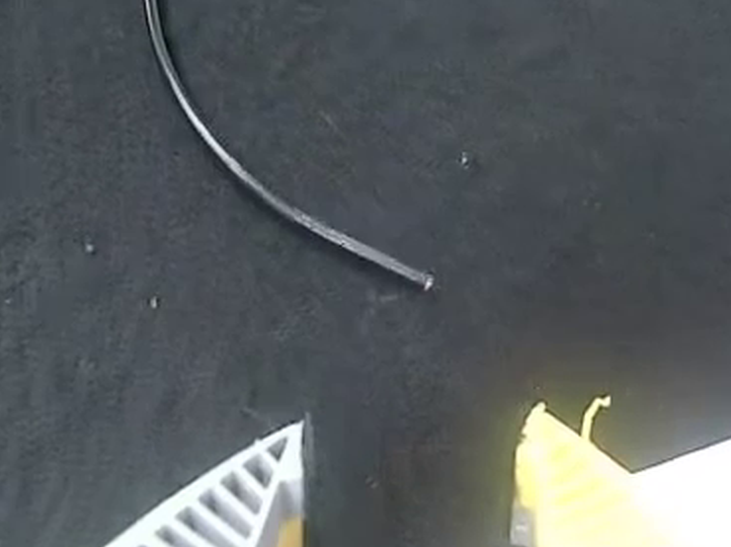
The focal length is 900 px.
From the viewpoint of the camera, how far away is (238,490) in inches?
4.26

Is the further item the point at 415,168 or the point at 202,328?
the point at 415,168

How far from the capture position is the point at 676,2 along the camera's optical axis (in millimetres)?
247

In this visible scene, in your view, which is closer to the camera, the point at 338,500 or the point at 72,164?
the point at 338,500

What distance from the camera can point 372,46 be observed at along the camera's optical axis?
0.742ft

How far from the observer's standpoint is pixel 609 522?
3.75 inches

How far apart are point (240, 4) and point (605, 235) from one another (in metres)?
0.106

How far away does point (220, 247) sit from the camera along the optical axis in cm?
19.6

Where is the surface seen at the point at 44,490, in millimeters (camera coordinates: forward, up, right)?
(170, -40, -60)

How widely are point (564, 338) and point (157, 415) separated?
0.088m

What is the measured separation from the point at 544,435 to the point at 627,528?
0.073 feet

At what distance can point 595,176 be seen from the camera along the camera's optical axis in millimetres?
217

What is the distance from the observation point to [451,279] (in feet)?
0.656

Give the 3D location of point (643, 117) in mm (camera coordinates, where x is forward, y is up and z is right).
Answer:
(227, 40, 71)

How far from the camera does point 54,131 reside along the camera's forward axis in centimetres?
20.3

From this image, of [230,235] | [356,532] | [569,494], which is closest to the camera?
[569,494]

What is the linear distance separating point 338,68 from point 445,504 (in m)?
0.108

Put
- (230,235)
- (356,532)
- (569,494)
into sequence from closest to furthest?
(569,494)
(356,532)
(230,235)

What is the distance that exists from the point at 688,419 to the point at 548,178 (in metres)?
0.065

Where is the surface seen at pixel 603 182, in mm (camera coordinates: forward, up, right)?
(217, 22, 58)

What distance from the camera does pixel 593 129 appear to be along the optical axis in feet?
0.734

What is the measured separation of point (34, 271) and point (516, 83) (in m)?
0.123

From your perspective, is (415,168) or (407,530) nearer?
(407,530)
